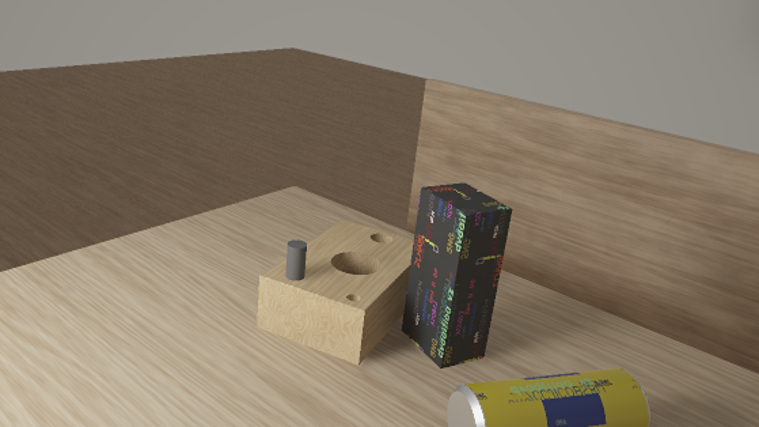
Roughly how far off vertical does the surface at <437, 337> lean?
0°
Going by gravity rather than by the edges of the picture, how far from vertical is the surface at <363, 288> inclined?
89°
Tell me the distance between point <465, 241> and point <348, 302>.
11 cm
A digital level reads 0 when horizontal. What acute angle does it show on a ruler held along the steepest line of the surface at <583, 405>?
41°
